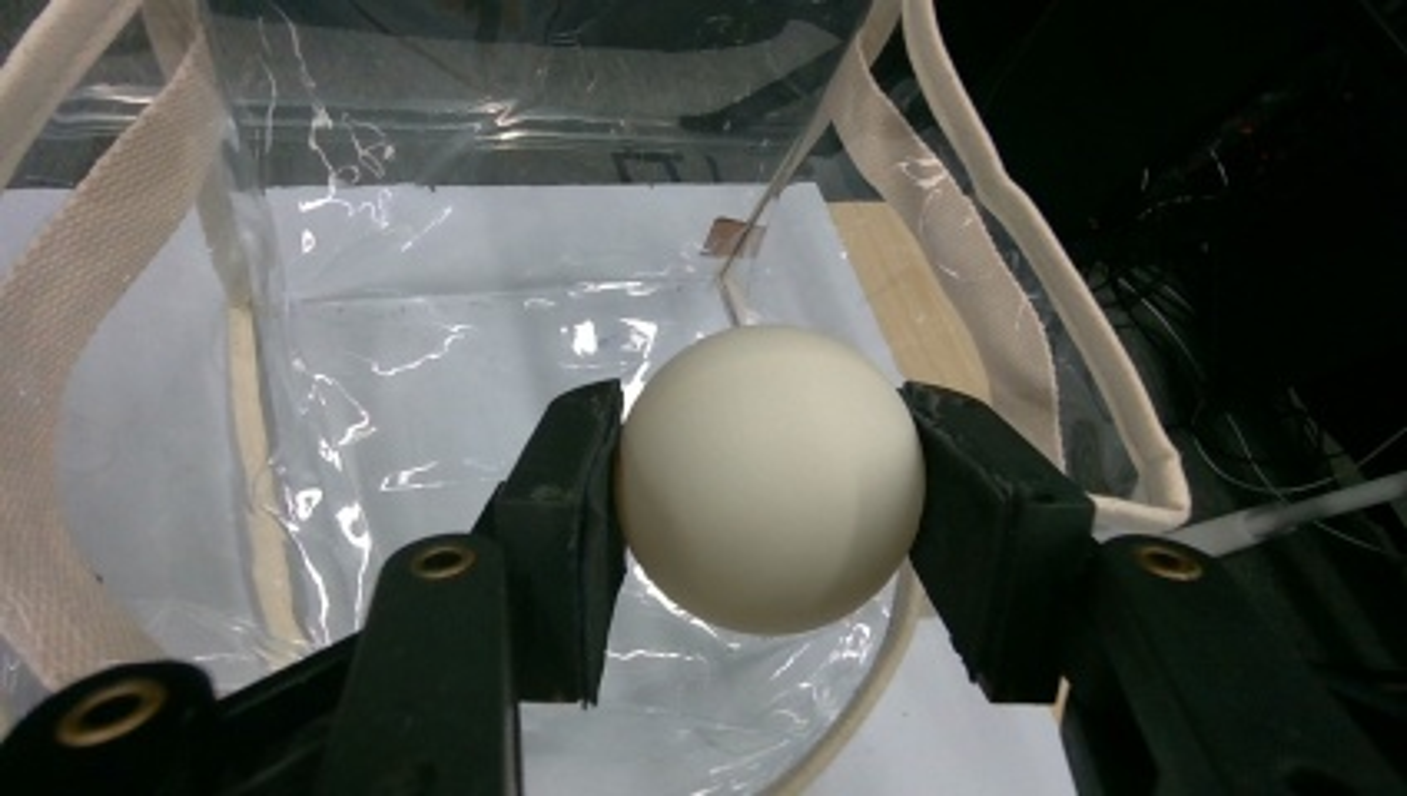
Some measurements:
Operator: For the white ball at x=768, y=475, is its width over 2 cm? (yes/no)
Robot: yes
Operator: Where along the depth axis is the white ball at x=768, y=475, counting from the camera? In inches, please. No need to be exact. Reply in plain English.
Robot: The white ball at x=768, y=475 is at a depth of 3 in.
